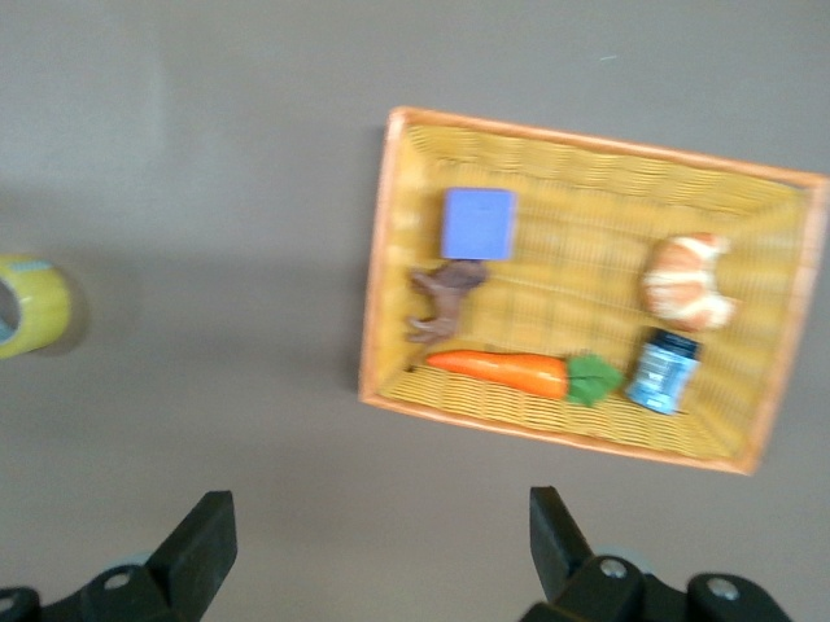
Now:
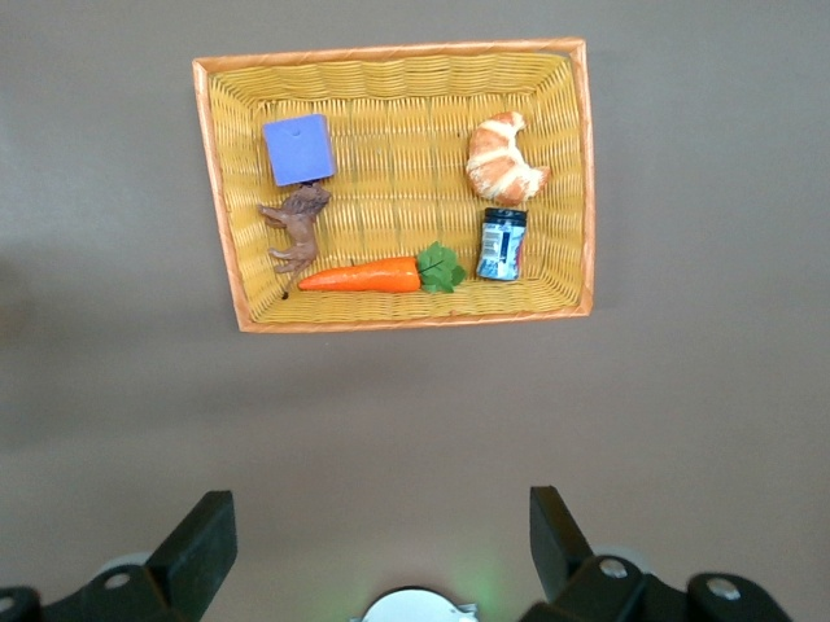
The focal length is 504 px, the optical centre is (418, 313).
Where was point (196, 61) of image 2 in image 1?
[399, 109]
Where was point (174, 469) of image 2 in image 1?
[237, 513]
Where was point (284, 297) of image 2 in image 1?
[410, 369]
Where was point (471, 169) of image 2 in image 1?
[653, 284]
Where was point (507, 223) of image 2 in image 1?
[678, 352]
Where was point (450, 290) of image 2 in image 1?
[590, 405]
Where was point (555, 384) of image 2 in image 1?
[673, 527]
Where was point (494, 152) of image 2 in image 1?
[687, 274]
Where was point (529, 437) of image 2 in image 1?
hidden
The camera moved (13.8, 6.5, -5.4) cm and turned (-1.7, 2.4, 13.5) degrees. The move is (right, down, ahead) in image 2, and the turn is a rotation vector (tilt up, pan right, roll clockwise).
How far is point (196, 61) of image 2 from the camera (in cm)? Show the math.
Match in image 1: (399, 109)
Lens distortion: small
Without the rotation = (399, 109) rotated by (1.7, -2.4, -13.5) degrees = (328, 103)
Parallax in x = 328 - 196 = 132 px
Pixels from centre = 328 - 418 = -90 px
Depth = (focal length * move right - pixels from centre * move ahead) / parallax = (504 * 13.8 - (-90) * (-5.4)) / 132 = (6955.2 - 486) / 132 = 6469.2 / 132 = 49.0 cm
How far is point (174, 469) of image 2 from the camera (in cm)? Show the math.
Match in image 1: (237, 513)
Lens distortion: small
Without the rotation = (237, 513) rotated by (1.7, -2.4, -13.5) degrees = (266, 538)
Parallax in x = 266 - 174 = 92 px
Pixels from centre = 266 - 418 = -152 px
Depth = (focal length * move right - pixels from centre * move ahead) / parallax = (504 * 13.8 - (-152) * (-5.4)) / 92 = (6955.2 - 820.8) / 92 = 6134.4 / 92 = 66.7 cm
